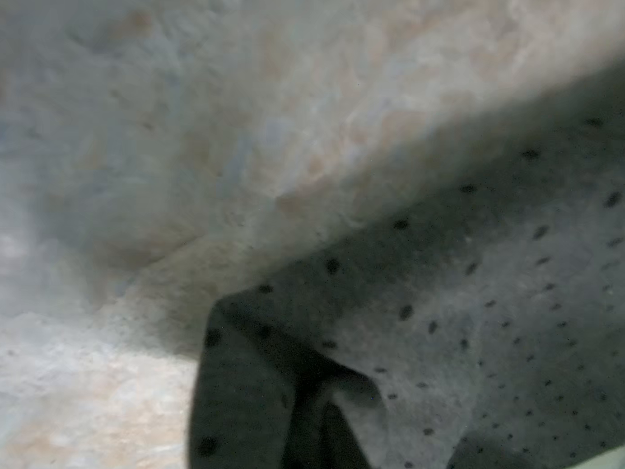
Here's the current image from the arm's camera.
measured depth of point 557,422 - 18.7 cm.
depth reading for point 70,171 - 6.0 cm.
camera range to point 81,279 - 7.0 cm.
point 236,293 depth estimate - 9.1 cm.
